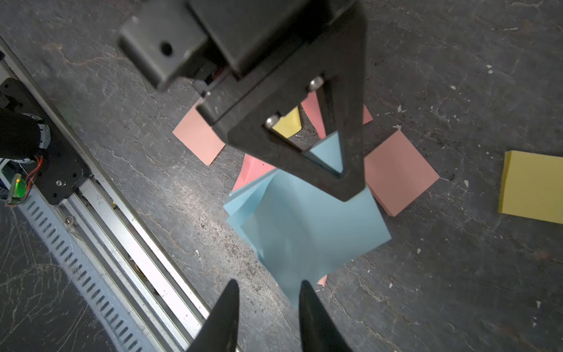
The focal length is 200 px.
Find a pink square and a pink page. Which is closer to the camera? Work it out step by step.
Pink square: pixel (401, 175), depth ≈ 26.4 cm
Pink page: pixel (194, 132), depth ≈ 29.3 cm
Comparison: 26.4 < 29.3
Closer: pink square
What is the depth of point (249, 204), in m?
0.10
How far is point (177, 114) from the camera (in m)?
0.30
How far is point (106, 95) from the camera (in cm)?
30.7
